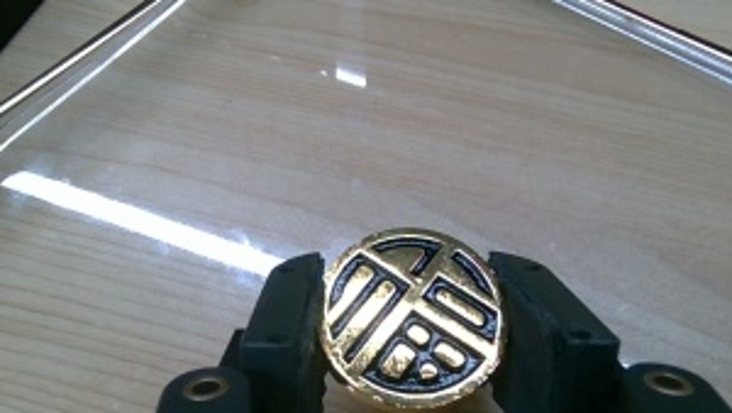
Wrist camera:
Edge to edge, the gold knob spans 2.9 centimetres.
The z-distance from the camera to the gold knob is 8.5 centimetres.
